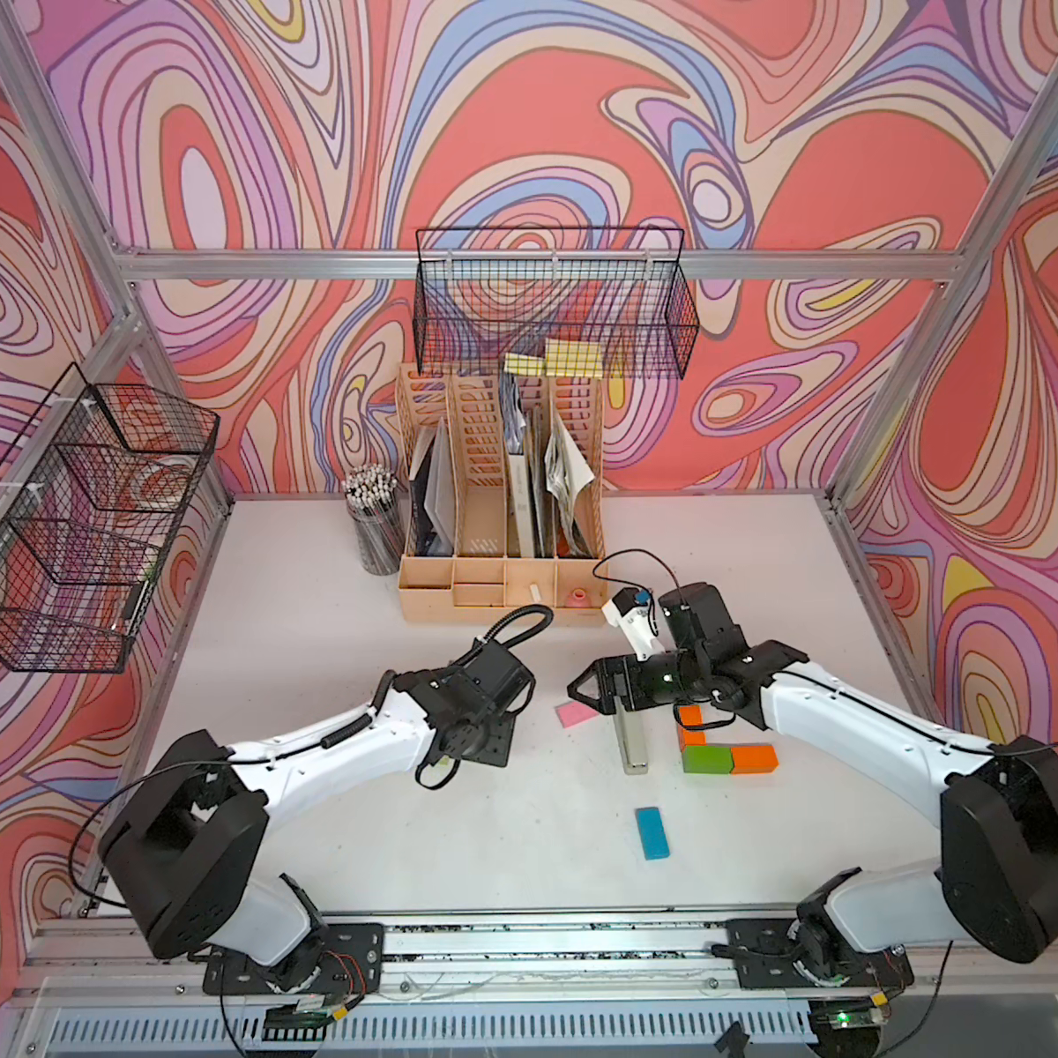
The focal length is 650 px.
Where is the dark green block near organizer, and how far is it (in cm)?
(705, 759), 91.3 cm
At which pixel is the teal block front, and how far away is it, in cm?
(653, 838), 83.2 cm
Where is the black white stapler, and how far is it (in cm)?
(632, 731), 89.8 cm
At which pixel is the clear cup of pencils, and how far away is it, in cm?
(376, 500), 97.7 cm
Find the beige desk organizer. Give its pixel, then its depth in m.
(508, 471), 0.880 m
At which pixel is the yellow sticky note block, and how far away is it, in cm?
(561, 361), 84.4 cm
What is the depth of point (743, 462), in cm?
123.0
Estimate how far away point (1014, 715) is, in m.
0.848
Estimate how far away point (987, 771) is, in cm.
46.5
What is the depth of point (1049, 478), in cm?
79.0
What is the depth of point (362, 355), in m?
1.045
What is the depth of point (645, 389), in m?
1.107
